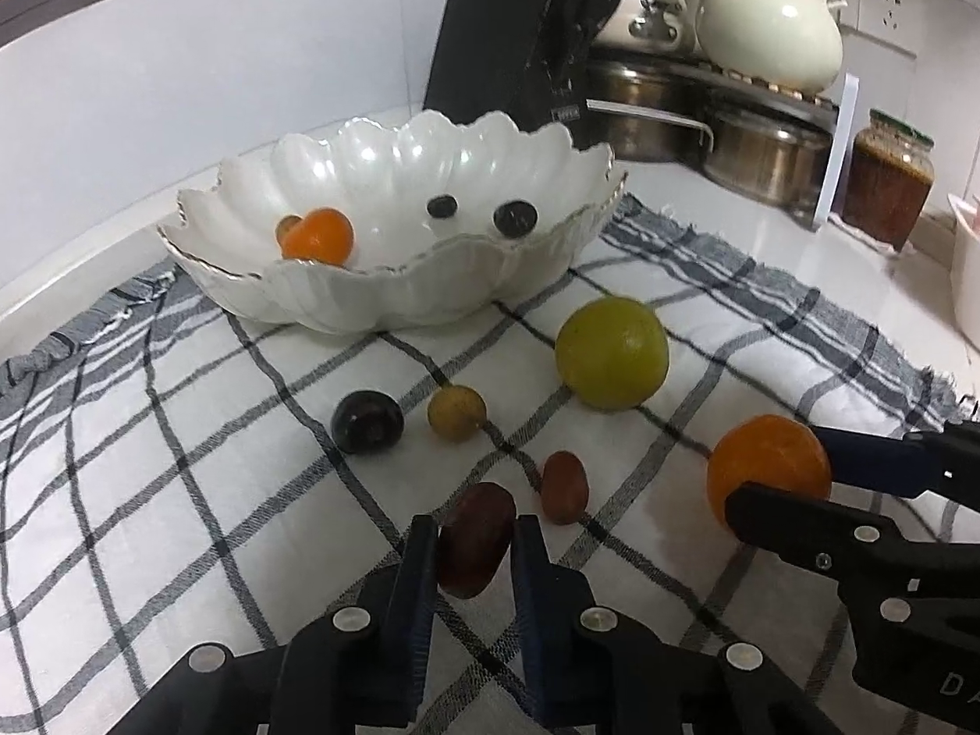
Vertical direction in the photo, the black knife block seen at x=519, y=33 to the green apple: down.
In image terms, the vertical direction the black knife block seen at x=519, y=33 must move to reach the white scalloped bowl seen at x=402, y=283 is down.
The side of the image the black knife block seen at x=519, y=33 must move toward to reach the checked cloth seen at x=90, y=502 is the left.
